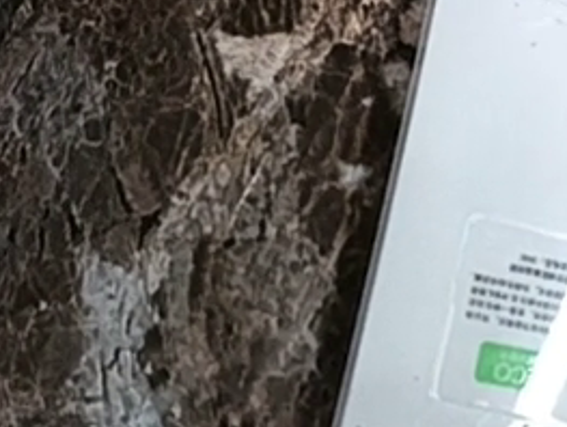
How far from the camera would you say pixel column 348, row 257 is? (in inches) 5.3
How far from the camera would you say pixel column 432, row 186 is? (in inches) 4.7
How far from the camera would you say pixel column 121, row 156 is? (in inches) 5.5
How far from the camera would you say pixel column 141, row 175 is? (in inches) 5.5
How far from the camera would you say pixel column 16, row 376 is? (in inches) 5.3
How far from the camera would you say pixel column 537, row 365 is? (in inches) 4.5
